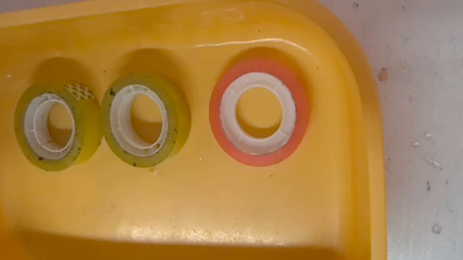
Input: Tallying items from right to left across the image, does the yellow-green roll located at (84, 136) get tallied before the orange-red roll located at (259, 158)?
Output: no
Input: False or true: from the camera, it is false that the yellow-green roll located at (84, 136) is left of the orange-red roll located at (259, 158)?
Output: false
